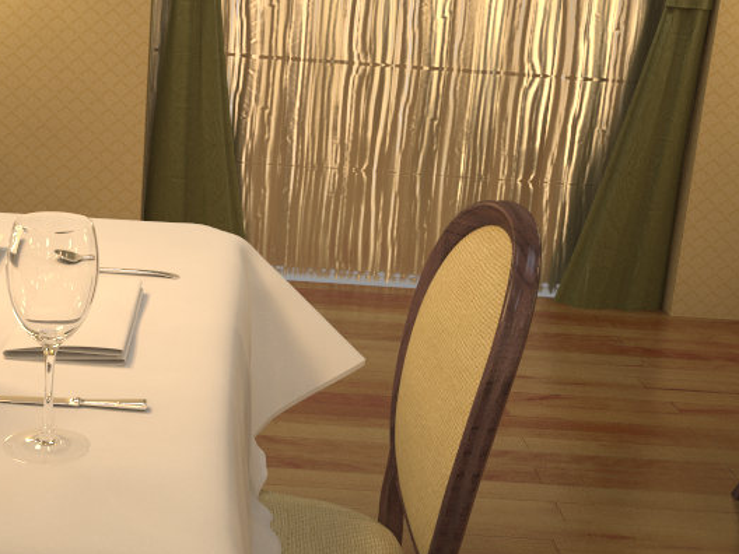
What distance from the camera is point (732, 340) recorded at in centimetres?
422

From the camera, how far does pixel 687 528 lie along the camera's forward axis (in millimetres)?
2884

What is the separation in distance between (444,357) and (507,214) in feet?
0.63

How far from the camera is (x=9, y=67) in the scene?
12.9 ft

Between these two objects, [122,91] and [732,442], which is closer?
[732,442]

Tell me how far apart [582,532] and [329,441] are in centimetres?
66

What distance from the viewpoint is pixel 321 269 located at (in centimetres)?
443

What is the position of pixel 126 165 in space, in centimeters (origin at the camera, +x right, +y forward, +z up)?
(-81, 408, 37)

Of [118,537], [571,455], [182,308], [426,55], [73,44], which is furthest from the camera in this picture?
[426,55]

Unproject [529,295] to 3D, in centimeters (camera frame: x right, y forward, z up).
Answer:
(17, 136, -2)

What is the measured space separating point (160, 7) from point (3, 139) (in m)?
0.69

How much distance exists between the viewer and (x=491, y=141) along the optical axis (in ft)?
14.3

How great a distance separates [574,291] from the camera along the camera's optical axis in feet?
14.5

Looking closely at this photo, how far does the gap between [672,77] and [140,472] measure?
3383mm

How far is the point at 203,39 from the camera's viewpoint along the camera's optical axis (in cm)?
401

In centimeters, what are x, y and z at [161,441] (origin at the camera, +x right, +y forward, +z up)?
(-21, 124, -17)

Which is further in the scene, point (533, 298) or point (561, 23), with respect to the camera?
point (561, 23)

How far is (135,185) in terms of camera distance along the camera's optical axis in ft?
13.5

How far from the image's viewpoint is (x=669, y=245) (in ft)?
14.5

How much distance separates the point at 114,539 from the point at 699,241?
11.7ft

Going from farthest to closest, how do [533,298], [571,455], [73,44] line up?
[73,44] > [571,455] > [533,298]

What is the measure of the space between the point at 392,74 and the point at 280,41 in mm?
403

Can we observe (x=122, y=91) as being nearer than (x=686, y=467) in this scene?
No
